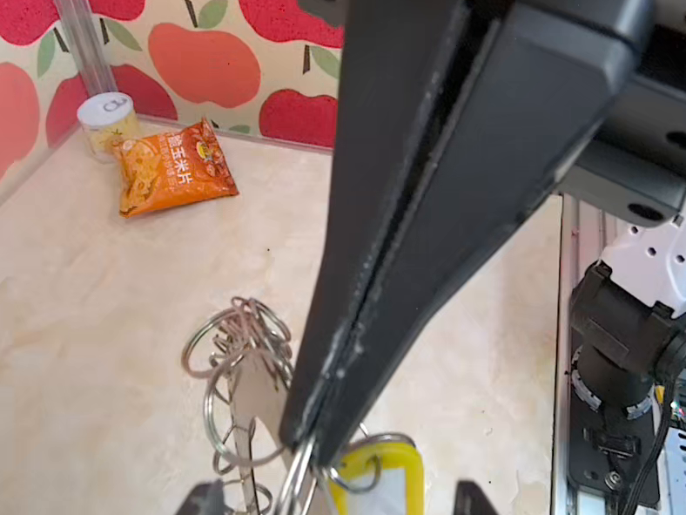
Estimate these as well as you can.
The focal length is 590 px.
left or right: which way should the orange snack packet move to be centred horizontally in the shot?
right

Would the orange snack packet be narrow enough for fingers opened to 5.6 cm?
no

